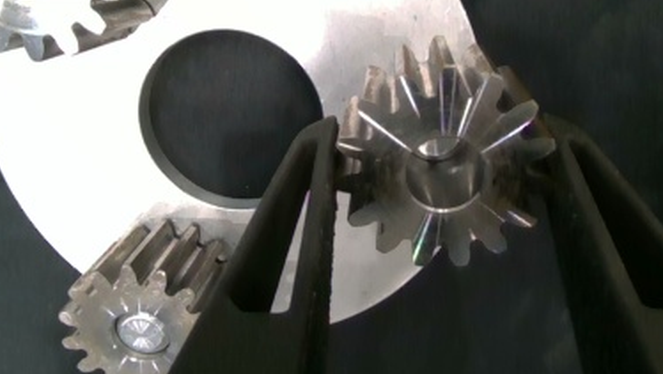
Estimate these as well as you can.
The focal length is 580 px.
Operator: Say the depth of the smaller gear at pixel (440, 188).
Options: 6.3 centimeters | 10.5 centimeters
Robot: 10.5 centimeters
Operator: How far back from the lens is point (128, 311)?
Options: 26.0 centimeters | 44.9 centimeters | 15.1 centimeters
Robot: 15.1 centimeters
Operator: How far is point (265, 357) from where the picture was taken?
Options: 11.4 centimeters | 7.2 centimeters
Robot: 7.2 centimeters
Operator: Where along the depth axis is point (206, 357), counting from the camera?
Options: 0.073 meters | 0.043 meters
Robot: 0.073 meters
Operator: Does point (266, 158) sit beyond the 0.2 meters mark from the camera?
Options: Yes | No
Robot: No
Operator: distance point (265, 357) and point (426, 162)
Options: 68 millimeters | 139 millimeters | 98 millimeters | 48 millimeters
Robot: 48 millimeters
